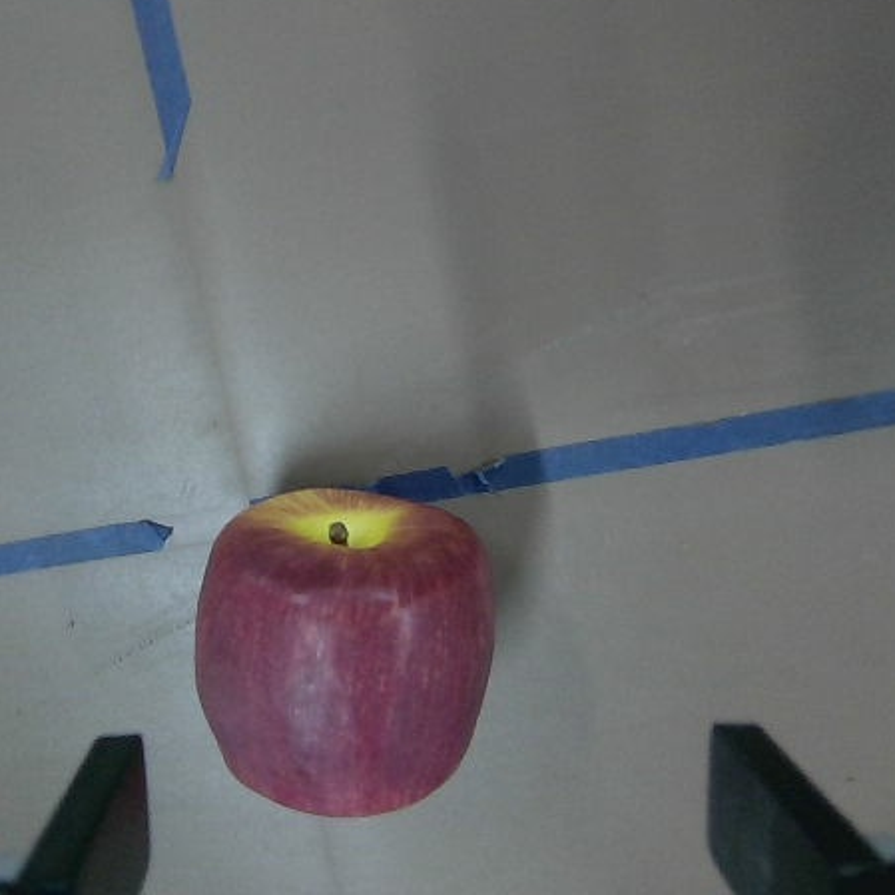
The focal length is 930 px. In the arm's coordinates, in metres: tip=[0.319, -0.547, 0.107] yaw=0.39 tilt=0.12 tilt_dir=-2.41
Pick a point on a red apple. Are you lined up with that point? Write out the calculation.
Red apple: pixel (345, 604)
Spot straight below the gripper: (432, 651)
Error right in the picture ≈ -0.018 m
Error up in the picture ≈ 0.012 m
Picture right, in the arm's axes = (cos(yaw), sin(yaw)) = (cos(0.39), sin(0.39)) = (0.925, 0.380)
Picture up, in the arm's axes = (-sin(yaw), cos(yaw)) = (-0.380, 0.925)
Move = error right × picture right + error up × picture up = -0.018 × (0.925, 0.380) + 0.012 × (-0.380, 0.925) = (-0.021, 0.004) m
Goal = tip + move = (0.319, -0.547) + (-0.021, 0.004) = (0.298, -0.543) m
Length of the move = √((-0.021)² + 0.004²) = 0.021 m
Lined up (within 0.02 m)? 0.021 ≥ 0.02, so no
